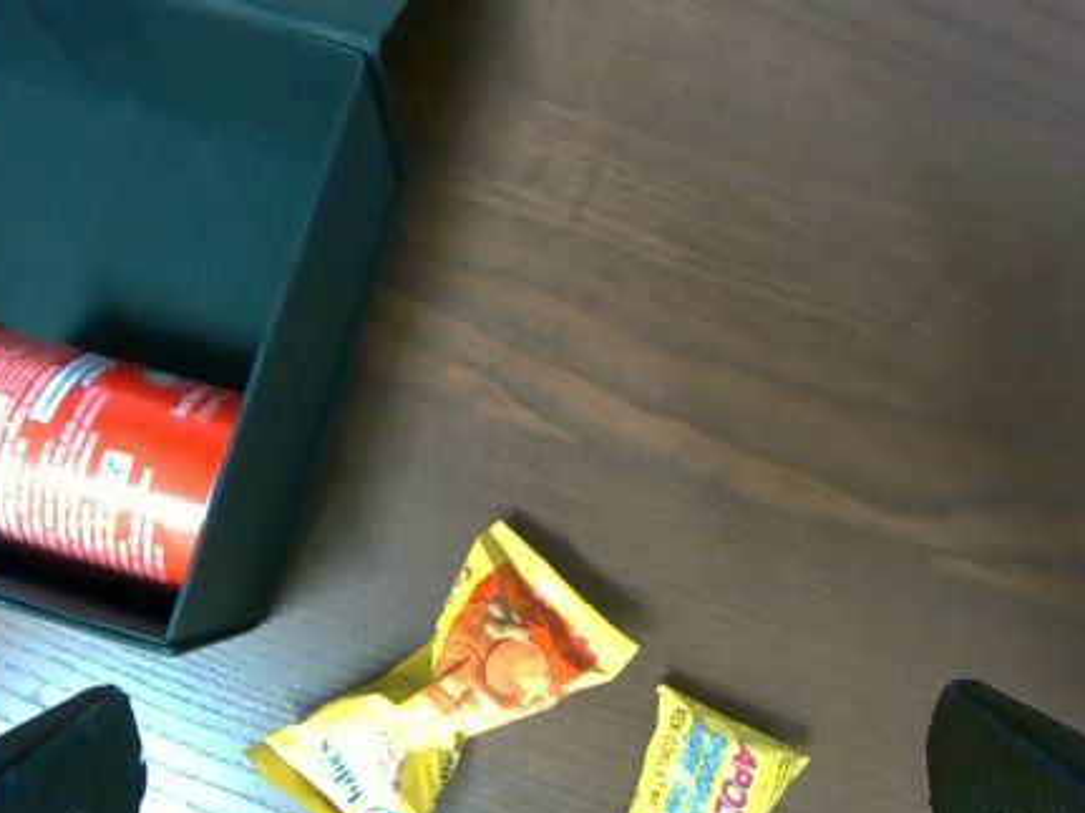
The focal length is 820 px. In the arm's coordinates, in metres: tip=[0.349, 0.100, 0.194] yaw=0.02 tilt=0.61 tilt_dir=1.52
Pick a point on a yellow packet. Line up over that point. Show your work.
Yellow packet: at (524, 645)
Where the gripper would land: (499, 652)
Gap right in the picture: about 0.009 m
Gap up in the picture: about 0.002 m
Picture right, in the arm's axes = (cos(yaw), sin(yaw)) = (cos(0.02), sin(0.02)) = (1.000, 0.020)
Picture up, in the arm's axes = (-sin(yaw), cos(yaw)) = (-0.020, 1.000)
Move = gap right * picture right + gap up * picture up = 0.009 * (1.000, 0.020) + 0.002 * (-0.020, 1.000) = (0.009, 0.002) m
Target = tip + move = (0.349, 0.100) + (0.009, 0.002) = (0.358, 0.102) m
Length of the move = sqrt(0.009^2 + 0.002^2) = 0.009 m
Lined up already (within 0.02 m)? 0.009 < 0.02, so yes
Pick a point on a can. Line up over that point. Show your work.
Can: at (44, 444)
Where the gripper would land: (499, 652)
Gap right in the picture: about -0.130 m
Gap up in the picture: about 0.059 m
Picture right, in the arm's axes = (cos(yaw), sin(yaw)) = (cos(0.02), sin(0.02)) = (1.000, 0.020)
Picture up, in the arm's axes = (-sin(yaw), cos(yaw)) = (-0.020, 1.000)
Move = gap right * picture right + gap up * picture up = -0.130 * (1.000, 0.020) + 0.059 * (-0.020, 1.000) = (-0.131, 0.056) m
Target = tip + move = (0.349, 0.100) + (-0.131, 0.056) = (0.218, 0.156) m
Length of the move = sqrt((-0.131)^2 + 0.056^2) = 0.142 m
Lined up already (within 0.02 m)? 0.142 >= 0.02, so no
